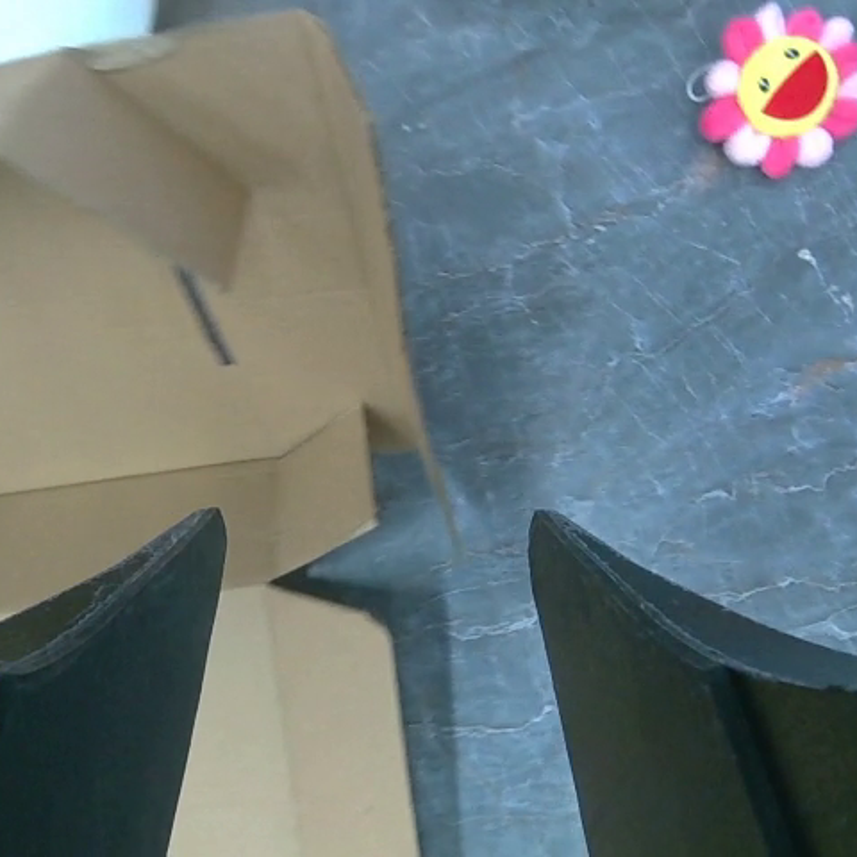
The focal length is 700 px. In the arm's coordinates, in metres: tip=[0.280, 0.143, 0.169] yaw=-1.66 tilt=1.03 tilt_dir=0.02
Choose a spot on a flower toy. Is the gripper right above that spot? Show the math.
Flower toy: pixel (790, 81)
Where the gripper would land: (444, 533)
Gap right in the picture: about 0.147 m
Gap up in the picture: about 0.181 m
Picture right, in the arm's axes = (cos(yaw), sin(yaw)) = (cos(-1.66), sin(-1.66)) = (-0.089, -0.996)
Picture up, in the arm's axes = (-sin(yaw), cos(yaw)) = (0.996, -0.089)
Move = gap right * picture right + gap up * picture up = 0.147 * (-0.089, -0.996) + 0.181 * (0.996, -0.089) = (0.167, -0.163) m
New position = tip + move = (0.280, 0.143) + (0.167, -0.163) = (0.447, -0.020) m
Distance to move = sqrt(0.167^2 + (-0.163)^2) = 0.233 m
Lined up (within 0.02 m)? 0.233 >= 0.02, so no
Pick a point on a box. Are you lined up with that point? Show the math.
Box: pixel (108, 302)
Where the gripper would land: (444, 533)
Gap right in the picture: about -0.108 m
Gap up in the picture: about 0.081 m
Picture right, in the arm's axes = (cos(yaw), sin(yaw)) = (cos(-1.66), sin(-1.66)) = (-0.089, -0.996)
Picture up, in the arm's axes = (-sin(yaw), cos(yaw)) = (0.996, -0.089)
Move = gap right * picture right + gap up * picture up = -0.108 * (-0.089, -0.996) + 0.081 * (0.996, -0.089) = (0.090, 0.100) m
New position = tip + move = (0.280, 0.143) + (0.090, 0.100) = (0.370, 0.243) m
Distance to move = sqrt(0.090^2 + 0.100^2) = 0.135 m
Lined up (within 0.02 m)? 0.135 >= 0.02, so no
